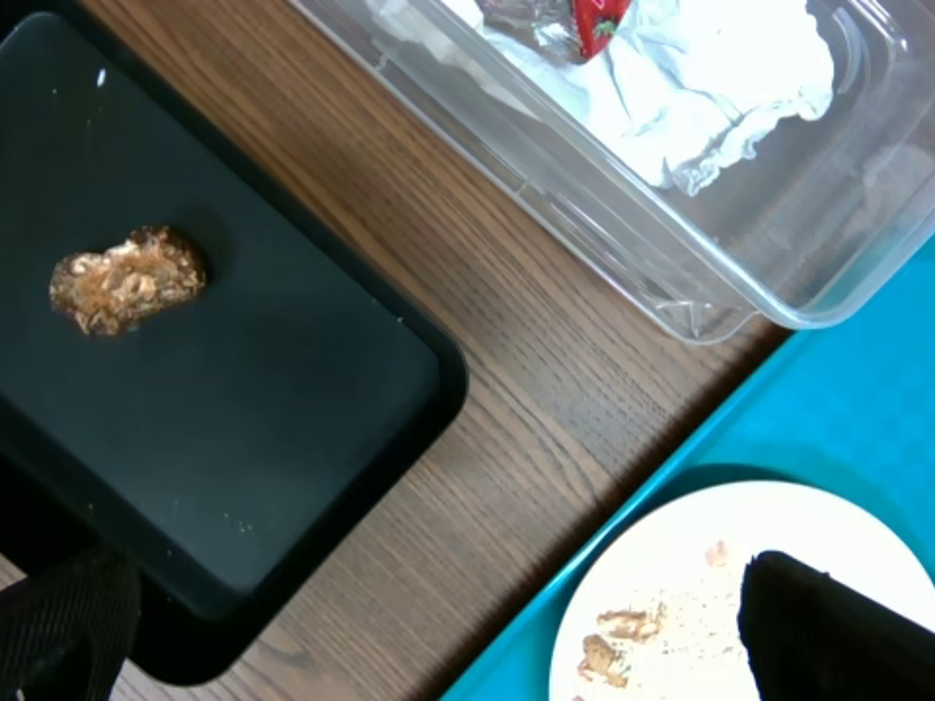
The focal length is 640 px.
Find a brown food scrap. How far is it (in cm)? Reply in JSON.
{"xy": [117, 285], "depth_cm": 27.2}
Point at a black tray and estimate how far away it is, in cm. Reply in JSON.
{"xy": [199, 441], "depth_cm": 29.6}
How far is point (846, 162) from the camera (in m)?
0.298
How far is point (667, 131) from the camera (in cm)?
28.3
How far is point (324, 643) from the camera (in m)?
0.303
